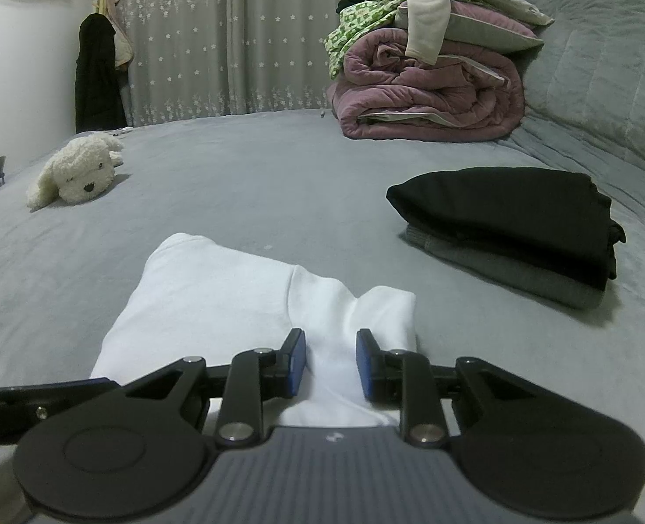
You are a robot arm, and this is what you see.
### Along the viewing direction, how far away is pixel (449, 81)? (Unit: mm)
678 mm.

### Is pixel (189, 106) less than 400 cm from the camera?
Yes.

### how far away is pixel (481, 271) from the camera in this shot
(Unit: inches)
10.0 in.

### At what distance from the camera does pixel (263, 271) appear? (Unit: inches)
7.3 in.

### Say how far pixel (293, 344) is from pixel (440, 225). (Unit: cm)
19.6 cm.

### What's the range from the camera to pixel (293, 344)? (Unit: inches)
4.6 in.

